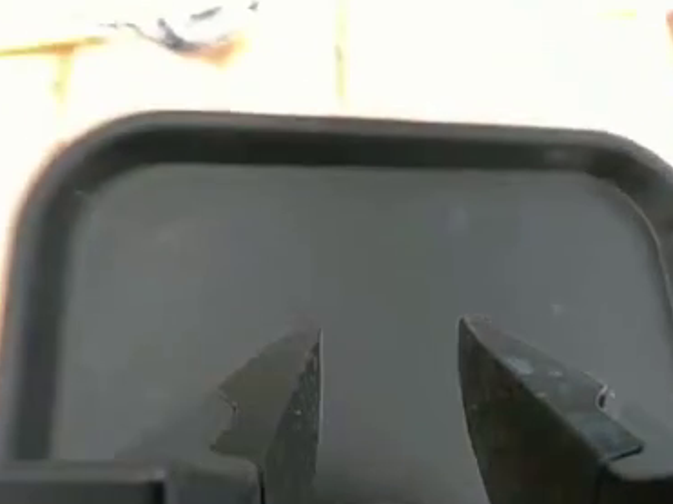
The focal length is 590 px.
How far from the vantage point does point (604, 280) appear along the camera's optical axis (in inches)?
12.93

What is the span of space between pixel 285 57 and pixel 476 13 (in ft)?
0.426

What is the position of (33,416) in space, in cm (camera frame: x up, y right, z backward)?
(-7.0, -12.9, -25.0)

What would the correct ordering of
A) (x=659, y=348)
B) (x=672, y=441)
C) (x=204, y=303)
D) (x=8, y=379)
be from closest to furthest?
(x=672, y=441) < (x=8, y=379) < (x=204, y=303) < (x=659, y=348)

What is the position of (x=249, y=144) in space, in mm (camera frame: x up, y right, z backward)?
(56, -45, -304)

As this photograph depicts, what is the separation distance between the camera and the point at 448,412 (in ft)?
0.946

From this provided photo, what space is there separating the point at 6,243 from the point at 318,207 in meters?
0.152

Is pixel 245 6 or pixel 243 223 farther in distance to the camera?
pixel 245 6

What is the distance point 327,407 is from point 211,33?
21.4cm

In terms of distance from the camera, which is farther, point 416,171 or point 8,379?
point 416,171

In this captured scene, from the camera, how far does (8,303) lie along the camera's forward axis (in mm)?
253

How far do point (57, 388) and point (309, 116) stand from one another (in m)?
0.177

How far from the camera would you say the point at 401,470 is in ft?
0.905

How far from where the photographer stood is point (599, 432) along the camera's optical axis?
63mm

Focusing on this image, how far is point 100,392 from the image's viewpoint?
263mm

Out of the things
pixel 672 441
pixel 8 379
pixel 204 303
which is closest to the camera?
pixel 672 441

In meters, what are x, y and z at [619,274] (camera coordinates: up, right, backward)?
(-0.013, 0.161, -0.331)

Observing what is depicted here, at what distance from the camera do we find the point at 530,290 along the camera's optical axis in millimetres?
318

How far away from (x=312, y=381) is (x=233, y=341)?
0.652 feet

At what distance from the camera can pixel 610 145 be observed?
336 mm

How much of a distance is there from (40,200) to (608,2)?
372 millimetres

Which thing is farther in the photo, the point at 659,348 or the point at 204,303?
the point at 659,348

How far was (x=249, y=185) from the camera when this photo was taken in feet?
1.007
